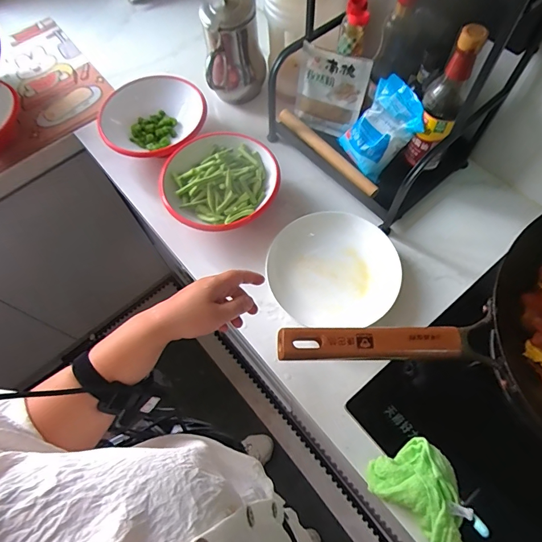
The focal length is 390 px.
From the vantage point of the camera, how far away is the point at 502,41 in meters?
0.409

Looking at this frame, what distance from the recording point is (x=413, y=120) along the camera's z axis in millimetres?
597

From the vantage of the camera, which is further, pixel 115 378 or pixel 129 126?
pixel 129 126

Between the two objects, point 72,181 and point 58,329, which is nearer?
point 72,181

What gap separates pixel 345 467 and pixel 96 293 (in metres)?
0.969

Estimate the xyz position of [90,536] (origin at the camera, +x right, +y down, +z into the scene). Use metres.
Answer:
(-0.099, 0.145, 0.212)

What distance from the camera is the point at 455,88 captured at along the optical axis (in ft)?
1.772

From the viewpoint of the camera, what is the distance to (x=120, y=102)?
72.1 centimetres

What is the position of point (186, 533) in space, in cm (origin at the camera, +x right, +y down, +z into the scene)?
(-5.2, 16.2, 23.9)

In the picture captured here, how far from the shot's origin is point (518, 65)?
0.533m

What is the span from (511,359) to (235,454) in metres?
0.352

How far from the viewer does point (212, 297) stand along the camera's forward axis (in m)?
0.465

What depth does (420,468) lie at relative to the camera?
47.8 centimetres

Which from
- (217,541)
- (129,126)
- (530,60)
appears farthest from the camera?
(129,126)

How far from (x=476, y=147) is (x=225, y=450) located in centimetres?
63.9

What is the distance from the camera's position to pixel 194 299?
461 mm

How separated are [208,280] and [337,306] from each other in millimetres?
234

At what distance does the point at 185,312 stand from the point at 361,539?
109.3 cm

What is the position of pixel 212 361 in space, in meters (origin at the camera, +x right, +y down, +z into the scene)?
(-0.206, 0.321, 1.368)

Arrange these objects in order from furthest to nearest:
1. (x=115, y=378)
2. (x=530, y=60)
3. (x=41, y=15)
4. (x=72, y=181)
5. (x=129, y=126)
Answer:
(x=41, y=15)
(x=72, y=181)
(x=129, y=126)
(x=530, y=60)
(x=115, y=378)

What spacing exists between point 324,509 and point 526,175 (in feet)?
3.490

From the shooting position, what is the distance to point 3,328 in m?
1.076

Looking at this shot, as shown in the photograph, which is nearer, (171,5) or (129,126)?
(129,126)
